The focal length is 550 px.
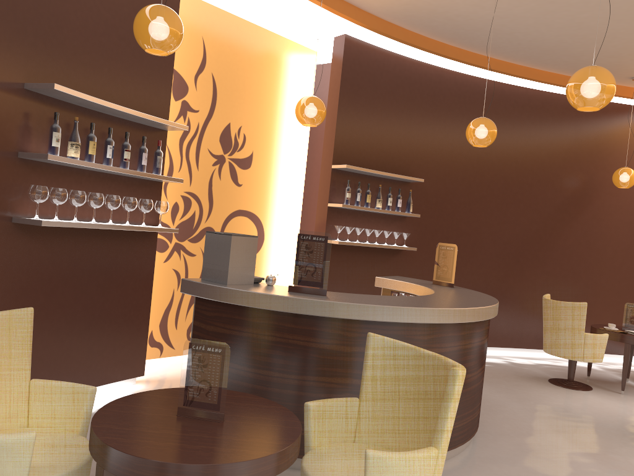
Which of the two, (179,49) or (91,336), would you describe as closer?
(91,336)

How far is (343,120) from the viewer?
6441 millimetres

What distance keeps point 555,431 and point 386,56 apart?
456cm

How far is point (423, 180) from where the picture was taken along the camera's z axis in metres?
6.90

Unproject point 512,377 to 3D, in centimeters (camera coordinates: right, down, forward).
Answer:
(232, 166, 652)

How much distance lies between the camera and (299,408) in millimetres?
3446

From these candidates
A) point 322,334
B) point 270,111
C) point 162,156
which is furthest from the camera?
point 270,111

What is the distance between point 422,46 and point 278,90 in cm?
185

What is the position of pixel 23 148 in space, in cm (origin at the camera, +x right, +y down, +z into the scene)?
(-191, -58, 358)

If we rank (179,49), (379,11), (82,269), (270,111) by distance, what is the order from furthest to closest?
(270,111) → (379,11) → (179,49) → (82,269)

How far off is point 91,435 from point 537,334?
715cm

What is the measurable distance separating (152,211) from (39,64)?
4.83 feet

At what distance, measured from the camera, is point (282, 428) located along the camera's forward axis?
233 cm

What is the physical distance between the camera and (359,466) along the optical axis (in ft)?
8.33

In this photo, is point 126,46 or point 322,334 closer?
point 322,334

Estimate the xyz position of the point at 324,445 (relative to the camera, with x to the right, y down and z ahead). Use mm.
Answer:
(39, 1035, 2745)

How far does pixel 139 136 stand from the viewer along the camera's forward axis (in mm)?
4506

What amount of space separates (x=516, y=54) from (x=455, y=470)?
5.40 m

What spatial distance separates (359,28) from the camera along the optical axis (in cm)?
636

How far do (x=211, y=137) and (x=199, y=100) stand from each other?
414 mm

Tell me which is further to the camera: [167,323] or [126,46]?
[167,323]

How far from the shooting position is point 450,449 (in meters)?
3.83

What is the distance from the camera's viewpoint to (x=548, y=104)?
7852mm
